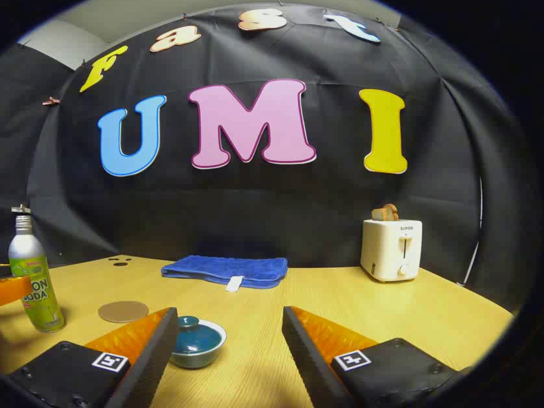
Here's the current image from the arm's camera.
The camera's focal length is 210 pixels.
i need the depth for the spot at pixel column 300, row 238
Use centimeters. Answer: Estimated at 63.8 cm.
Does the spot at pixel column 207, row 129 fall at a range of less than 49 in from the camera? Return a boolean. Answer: True
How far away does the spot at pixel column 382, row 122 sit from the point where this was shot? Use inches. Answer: I'd estimate 21.1 in.
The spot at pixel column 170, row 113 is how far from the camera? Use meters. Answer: It's about 0.613 m away.
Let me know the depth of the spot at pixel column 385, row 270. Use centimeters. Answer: Its depth is about 42.5 cm.
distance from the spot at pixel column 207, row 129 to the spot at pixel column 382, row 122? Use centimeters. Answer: About 55.2 cm, straight-line.
